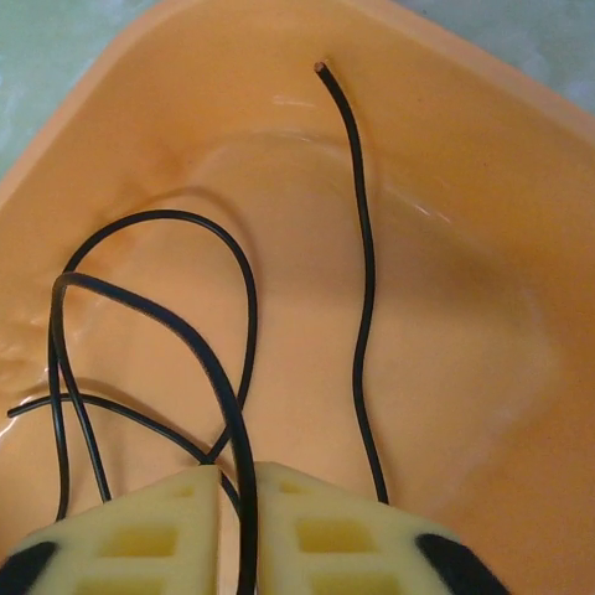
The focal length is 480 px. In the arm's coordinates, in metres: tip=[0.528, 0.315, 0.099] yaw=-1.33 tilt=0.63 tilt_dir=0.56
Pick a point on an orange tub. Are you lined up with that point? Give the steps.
Orange tub: at (203, 114)
Where the gripper would land if lowered straight down: (284, 438)
Error right in the picture: about -0.018 m
Error up in the picture: about 0.104 m
Picture right, in the arm's axes = (cos(yaw), sin(yaw)) = (cos(-1.33), sin(-1.33)) = (0.238, -0.971)
Picture up, in the arm's axes = (-sin(yaw), cos(yaw)) = (0.971, 0.238)
Move = error right * picture right + error up * picture up = -0.018 * (0.238, -0.971) + 0.104 * (0.971, 0.238) = (0.097, 0.042) m
Target = tip + move = (0.528, 0.315) + (0.097, 0.042) = (0.625, 0.357) m
Distance to move = sqrt(0.097^2 + 0.042^2) = 0.106 m
Lined up (within 0.02 m)? 0.106 >= 0.02, so no
